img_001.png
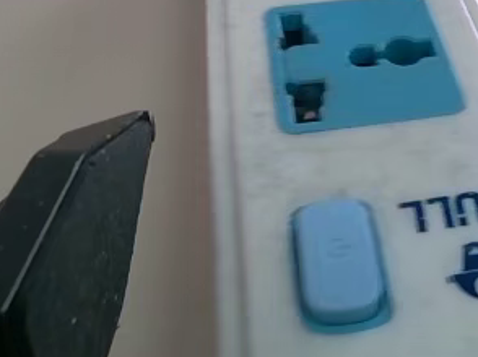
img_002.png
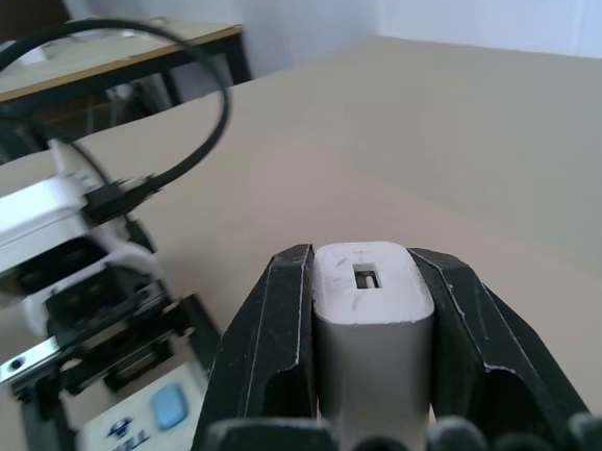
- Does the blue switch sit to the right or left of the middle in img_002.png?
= left
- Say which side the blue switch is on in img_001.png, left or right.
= right
